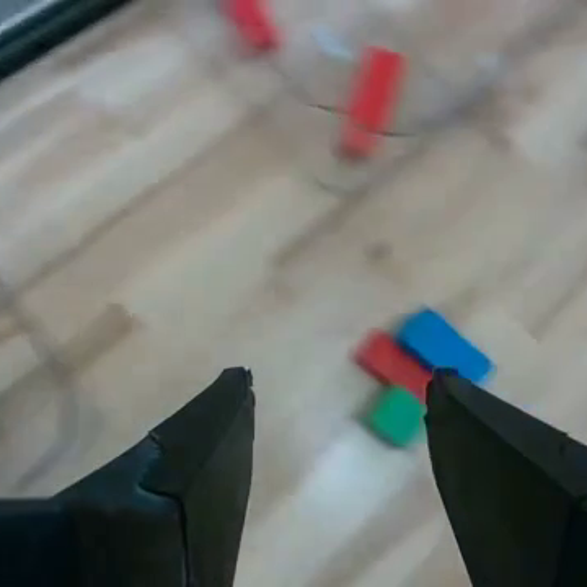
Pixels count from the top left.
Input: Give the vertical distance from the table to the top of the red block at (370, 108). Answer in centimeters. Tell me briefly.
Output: Its top is 2 centimetres up.
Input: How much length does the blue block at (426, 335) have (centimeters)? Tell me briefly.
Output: It's about 6 centimetres long.
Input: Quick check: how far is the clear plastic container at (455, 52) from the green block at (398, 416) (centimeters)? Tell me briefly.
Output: Around 31 centimetres.
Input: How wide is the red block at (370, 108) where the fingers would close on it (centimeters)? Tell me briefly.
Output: Around 3 centimetres across.
